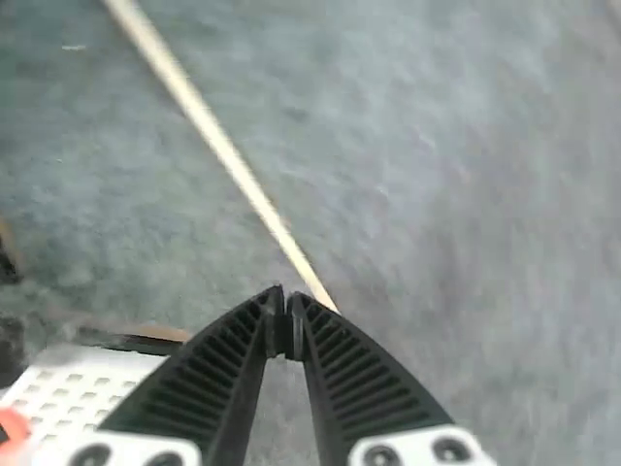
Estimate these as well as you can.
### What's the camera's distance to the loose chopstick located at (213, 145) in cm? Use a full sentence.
Relative to the camera, the loose chopstick located at (213, 145) sits at a depth of 18.4 cm.

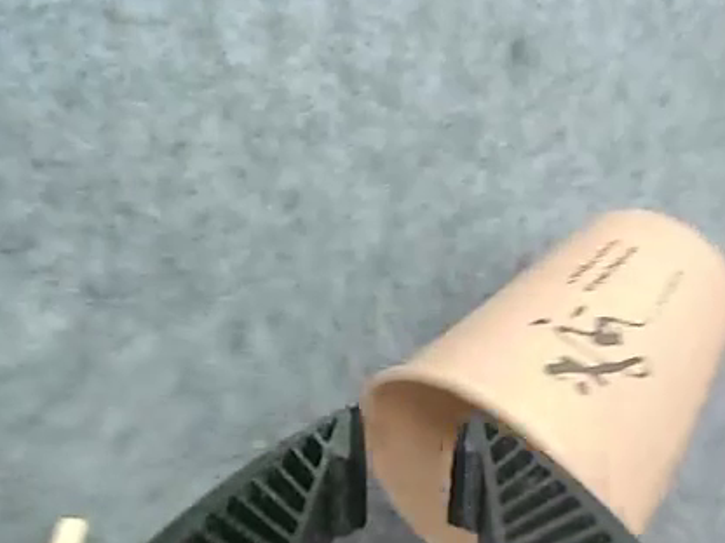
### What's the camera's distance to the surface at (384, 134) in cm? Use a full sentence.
Relative to the camera, the surface at (384, 134) sits at a depth of 24.0 cm.

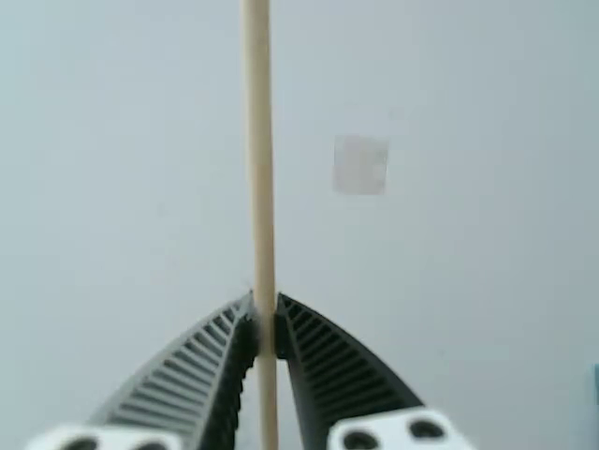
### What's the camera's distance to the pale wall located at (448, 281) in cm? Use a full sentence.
Relative to the camera, the pale wall located at (448, 281) sits at a depth of 41.2 cm.

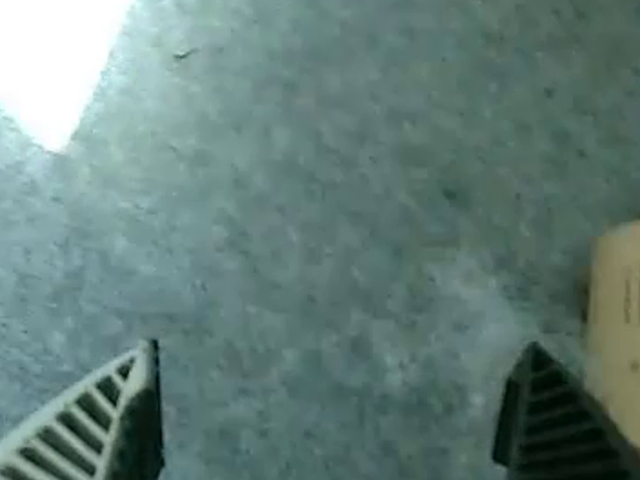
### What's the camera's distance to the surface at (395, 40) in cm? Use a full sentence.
Relative to the camera, the surface at (395, 40) sits at a depth of 34.7 cm.

